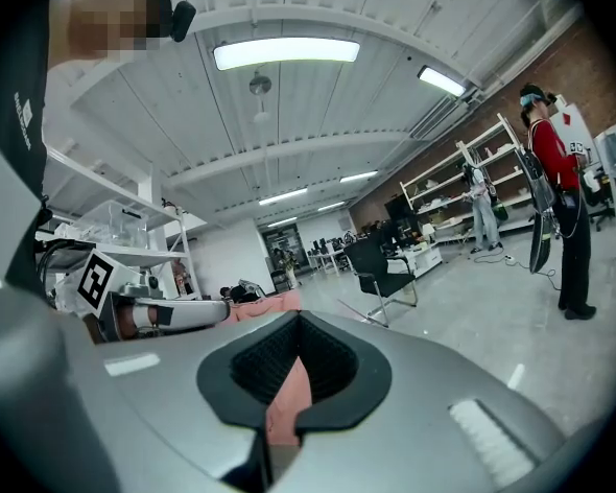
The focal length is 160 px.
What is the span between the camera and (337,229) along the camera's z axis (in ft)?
18.345

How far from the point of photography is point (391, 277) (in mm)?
1800

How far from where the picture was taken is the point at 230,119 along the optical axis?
1.447 m

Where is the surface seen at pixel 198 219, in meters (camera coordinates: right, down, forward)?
(-2.978, -0.685, 3.733)

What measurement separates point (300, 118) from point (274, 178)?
5.400 feet

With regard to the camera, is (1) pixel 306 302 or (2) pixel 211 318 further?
(1) pixel 306 302

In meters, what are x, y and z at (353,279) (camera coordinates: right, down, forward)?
(1.134, 0.829, 3.881)

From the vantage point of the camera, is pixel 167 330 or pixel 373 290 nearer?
pixel 167 330

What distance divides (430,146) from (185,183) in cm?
539.2

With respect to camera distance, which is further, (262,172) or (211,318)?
(262,172)

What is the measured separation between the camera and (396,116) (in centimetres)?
221.1

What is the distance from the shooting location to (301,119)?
1.865m

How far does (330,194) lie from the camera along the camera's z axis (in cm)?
487.0

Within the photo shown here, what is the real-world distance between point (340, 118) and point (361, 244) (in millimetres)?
2014

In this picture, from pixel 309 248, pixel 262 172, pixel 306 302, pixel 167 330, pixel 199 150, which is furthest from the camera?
pixel 309 248

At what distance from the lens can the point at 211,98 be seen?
1.066 m

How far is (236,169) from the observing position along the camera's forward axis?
8.225ft

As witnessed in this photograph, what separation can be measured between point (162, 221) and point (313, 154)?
2820mm

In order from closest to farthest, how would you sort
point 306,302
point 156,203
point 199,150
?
point 156,203
point 199,150
point 306,302

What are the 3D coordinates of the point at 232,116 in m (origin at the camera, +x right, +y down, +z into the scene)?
(-0.906, -1.553, 1.418)

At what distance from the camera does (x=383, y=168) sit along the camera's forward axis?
4.508 meters

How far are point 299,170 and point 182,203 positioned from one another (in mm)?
2568

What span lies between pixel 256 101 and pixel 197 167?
1.377 meters
